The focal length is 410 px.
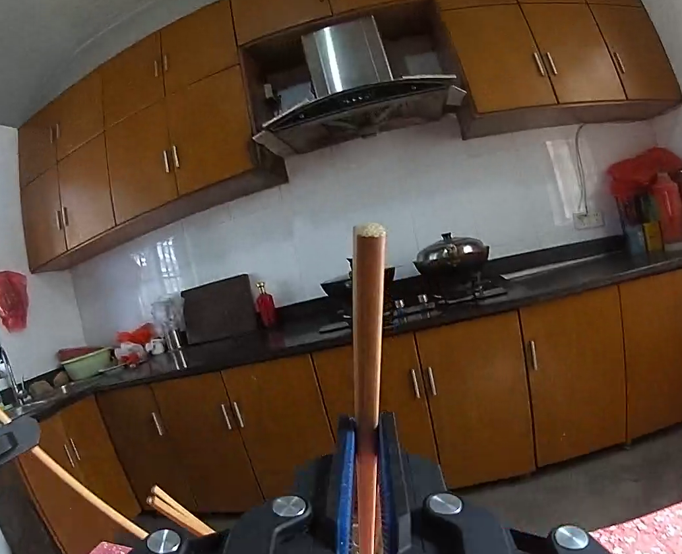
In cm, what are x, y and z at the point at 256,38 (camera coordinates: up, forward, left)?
(112.0, 164.2, 40.5)

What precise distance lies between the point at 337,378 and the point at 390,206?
91.0 centimetres

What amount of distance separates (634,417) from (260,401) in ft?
5.053

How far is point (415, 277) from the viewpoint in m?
1.926

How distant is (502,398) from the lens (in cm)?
136.7

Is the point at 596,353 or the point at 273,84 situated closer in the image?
the point at 596,353

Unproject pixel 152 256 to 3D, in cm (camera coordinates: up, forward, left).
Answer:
(14.1, 222.9, 111.5)

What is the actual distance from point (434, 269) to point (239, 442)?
1073mm

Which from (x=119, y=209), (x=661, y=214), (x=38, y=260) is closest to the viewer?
(x=661, y=214)

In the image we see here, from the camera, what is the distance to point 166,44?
1.719m

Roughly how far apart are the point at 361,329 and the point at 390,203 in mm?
1921

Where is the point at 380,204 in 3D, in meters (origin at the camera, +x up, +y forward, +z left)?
(0.355, 1.970, -0.191)

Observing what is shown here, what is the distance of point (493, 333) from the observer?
135.9 cm

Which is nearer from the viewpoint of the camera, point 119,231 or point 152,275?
point 119,231

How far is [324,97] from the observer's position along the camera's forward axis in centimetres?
150.0

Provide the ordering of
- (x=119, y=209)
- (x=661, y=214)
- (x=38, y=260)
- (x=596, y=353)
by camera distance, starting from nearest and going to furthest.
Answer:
(x=596, y=353) → (x=661, y=214) → (x=119, y=209) → (x=38, y=260)

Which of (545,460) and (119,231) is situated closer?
(545,460)

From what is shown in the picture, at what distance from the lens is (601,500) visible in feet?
3.548

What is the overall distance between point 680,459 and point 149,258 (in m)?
2.864

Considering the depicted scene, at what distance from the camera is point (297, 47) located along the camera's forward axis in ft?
5.887

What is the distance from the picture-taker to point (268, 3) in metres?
1.617

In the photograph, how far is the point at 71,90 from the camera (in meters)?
1.843

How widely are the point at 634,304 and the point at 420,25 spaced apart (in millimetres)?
1637
